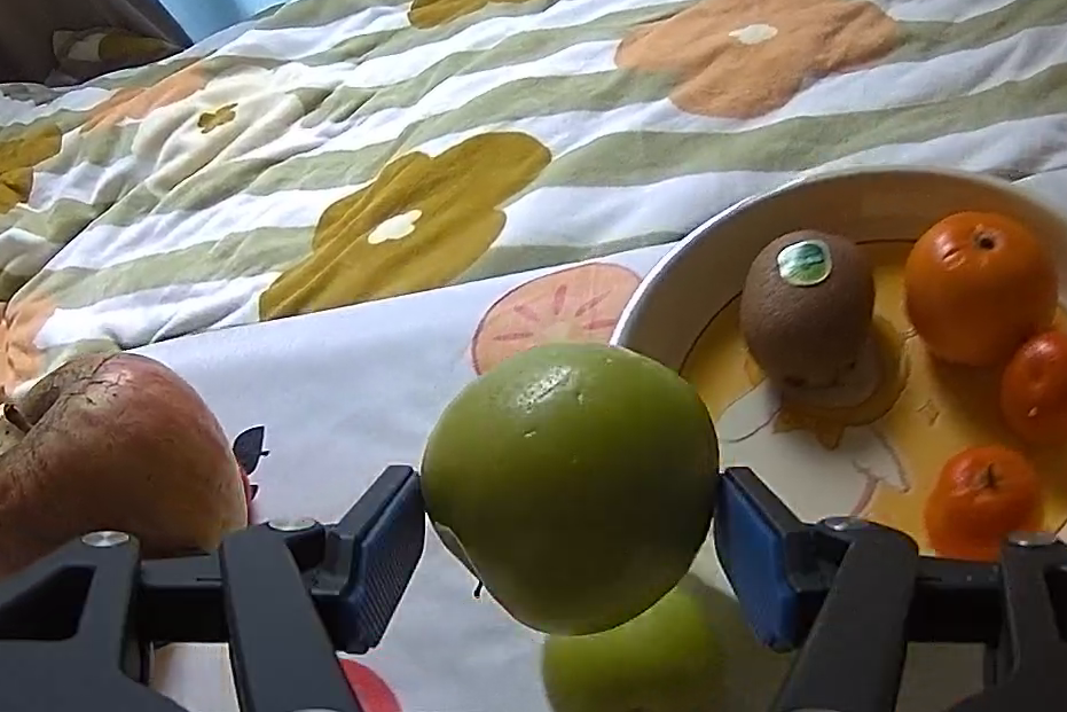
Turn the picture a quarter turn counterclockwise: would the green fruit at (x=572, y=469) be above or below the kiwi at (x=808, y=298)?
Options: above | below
below
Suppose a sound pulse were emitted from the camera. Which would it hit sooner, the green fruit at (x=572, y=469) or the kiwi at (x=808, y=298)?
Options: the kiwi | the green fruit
the green fruit
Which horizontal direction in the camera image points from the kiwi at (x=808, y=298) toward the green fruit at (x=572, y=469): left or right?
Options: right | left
left
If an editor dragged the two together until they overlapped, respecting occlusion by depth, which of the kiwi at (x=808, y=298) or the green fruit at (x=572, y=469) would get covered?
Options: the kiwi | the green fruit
the kiwi
